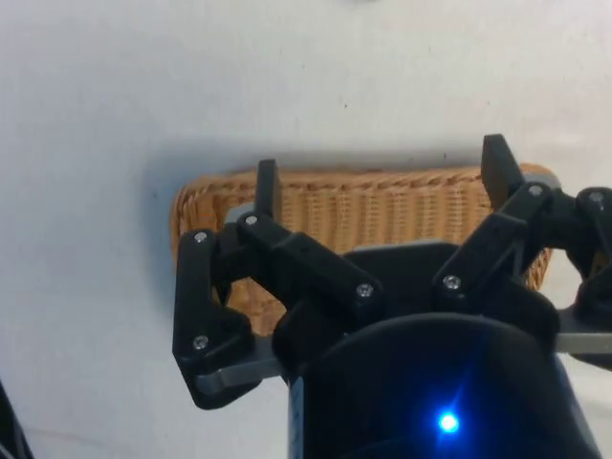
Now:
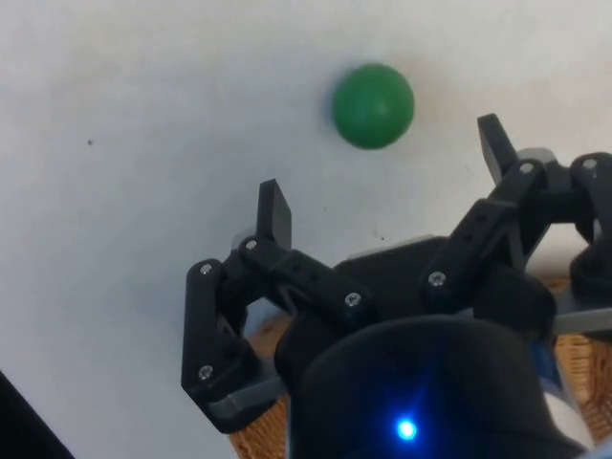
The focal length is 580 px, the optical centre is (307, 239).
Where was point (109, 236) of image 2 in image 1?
[91, 58]
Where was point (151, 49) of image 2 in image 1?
out of view
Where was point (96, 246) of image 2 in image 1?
[74, 67]
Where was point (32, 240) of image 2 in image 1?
[9, 48]
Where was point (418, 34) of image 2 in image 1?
out of view
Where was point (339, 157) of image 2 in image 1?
[329, 17]
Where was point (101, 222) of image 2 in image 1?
[88, 41]
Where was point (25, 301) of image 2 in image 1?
out of view
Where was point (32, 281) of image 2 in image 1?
out of view
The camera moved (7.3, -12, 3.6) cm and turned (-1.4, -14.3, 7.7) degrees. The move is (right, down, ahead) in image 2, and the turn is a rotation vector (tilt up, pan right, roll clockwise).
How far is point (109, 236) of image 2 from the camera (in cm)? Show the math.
Match in image 1: (91, 58)
Lens distortion: small
Without the rotation = (91, 58) rotated by (1.4, 14.3, -7.7) degrees = (222, 74)
Shift in y = 74 - 236 = -162 px
Pixels from centre = 74 - 239 = -165 px
Depth = (focal length × move down - pixels from centre × move ahead) / shift = (580 × (-12) - (-165) × 3.6) / (-162) = (-6960 - (-594)) / (-162) = -6366 / (-162) = 39.3 cm
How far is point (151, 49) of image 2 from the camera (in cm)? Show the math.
Match in image 1: out of view, so can't triangulate
Depth ≈ 31.6 cm
